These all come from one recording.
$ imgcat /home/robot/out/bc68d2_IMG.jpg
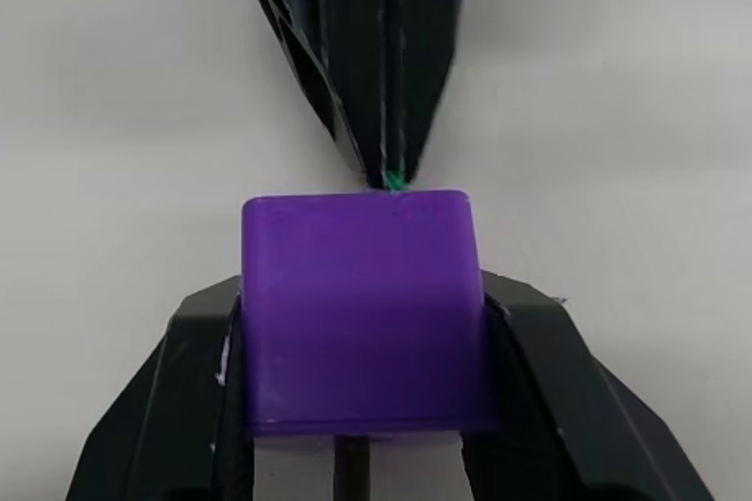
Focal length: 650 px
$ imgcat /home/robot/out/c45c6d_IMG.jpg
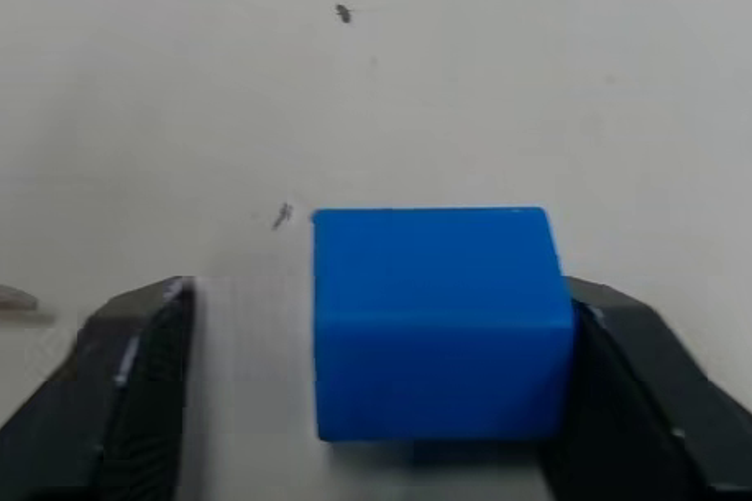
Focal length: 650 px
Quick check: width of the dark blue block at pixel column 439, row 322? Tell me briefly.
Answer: Close to 0.030 m.
